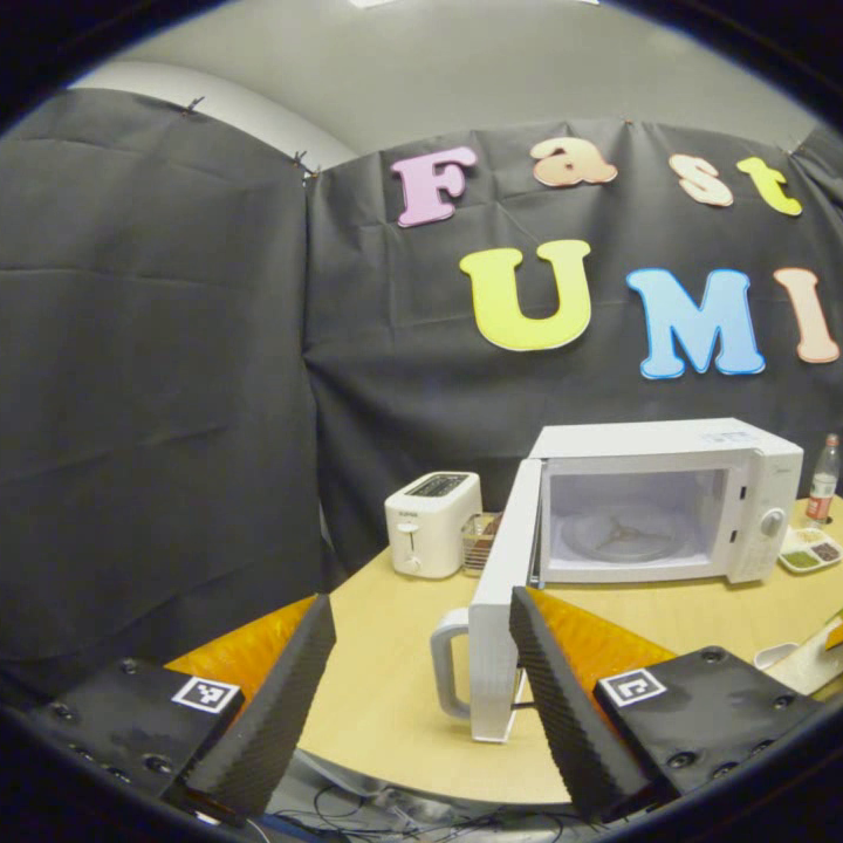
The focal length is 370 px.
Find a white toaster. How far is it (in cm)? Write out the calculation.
Position in the image: (431, 507)
Edge pixels: (386, 525), (464, 525)
Size in pixels = 464 - 386 = 78 px
True size ≈ 14.4 cm
Depth = focal length * true size / size in pixels = 370 * 14.4 / 78 = 68.3 cm
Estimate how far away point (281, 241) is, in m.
0.979
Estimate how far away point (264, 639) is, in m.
0.095
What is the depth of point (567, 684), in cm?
6.8
